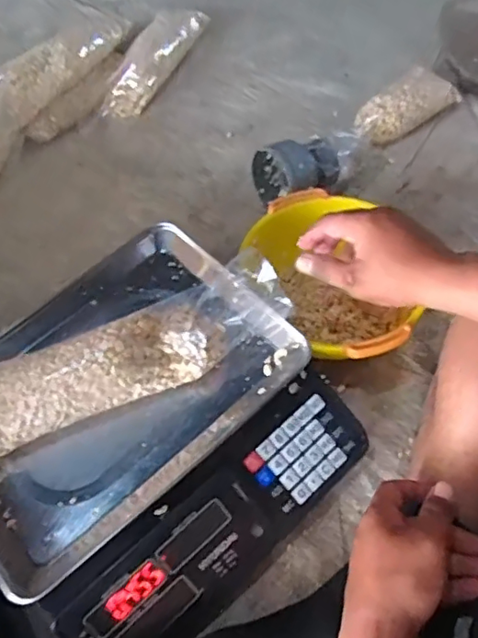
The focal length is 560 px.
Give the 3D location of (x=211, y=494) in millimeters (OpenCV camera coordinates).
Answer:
(-25, 160, 506)

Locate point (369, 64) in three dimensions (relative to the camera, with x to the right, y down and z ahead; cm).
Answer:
(22.0, -43.0, 95.0)

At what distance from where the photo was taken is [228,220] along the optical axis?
31.95 inches

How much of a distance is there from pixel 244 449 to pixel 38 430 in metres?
0.188

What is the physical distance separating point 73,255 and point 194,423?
1.172 feet

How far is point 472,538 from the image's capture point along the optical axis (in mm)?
464

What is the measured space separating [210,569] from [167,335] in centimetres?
21.8

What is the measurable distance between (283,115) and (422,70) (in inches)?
8.75

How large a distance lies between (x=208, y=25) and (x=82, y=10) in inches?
10.84

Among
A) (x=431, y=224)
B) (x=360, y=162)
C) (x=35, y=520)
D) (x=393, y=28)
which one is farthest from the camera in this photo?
(x=393, y=28)

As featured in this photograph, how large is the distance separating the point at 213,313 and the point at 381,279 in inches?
6.95

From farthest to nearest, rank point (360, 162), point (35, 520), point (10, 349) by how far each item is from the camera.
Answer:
point (360, 162), point (10, 349), point (35, 520)

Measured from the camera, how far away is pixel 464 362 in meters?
0.515

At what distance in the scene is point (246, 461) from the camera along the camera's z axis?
525mm

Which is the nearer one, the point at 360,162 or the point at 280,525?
the point at 280,525

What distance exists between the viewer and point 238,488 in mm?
514

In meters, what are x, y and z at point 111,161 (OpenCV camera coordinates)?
(-0.199, -0.246, 0.876)

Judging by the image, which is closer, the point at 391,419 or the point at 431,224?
the point at 391,419

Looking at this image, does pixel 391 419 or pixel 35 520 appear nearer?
pixel 35 520

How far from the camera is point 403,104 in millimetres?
832

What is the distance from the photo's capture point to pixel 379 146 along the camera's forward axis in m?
0.833

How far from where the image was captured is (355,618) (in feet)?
1.270

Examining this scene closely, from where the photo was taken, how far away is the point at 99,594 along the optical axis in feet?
1.543
